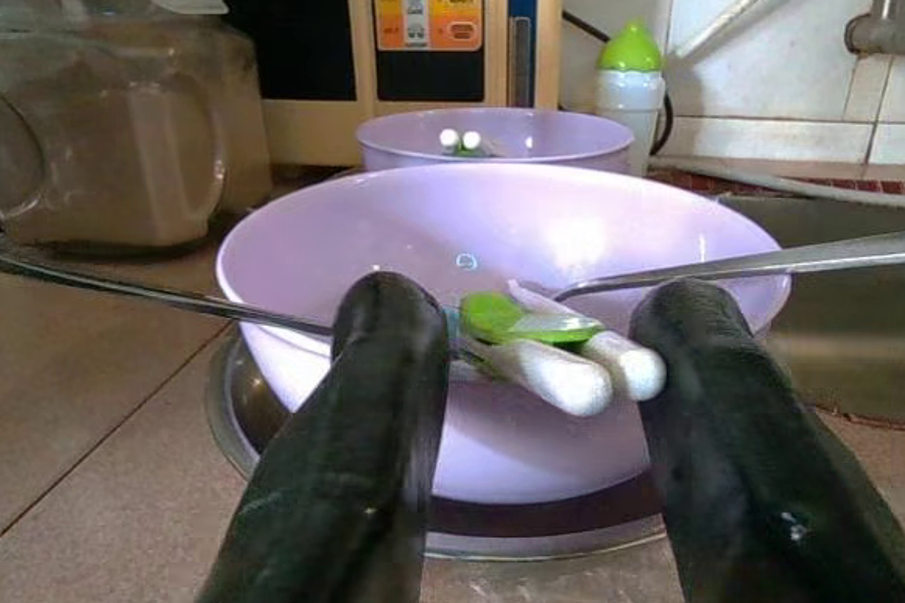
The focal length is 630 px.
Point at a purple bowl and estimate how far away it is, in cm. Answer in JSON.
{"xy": [525, 136], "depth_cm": 38.3}
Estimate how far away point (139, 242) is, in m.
0.32
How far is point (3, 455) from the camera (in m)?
0.19
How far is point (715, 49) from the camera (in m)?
0.54
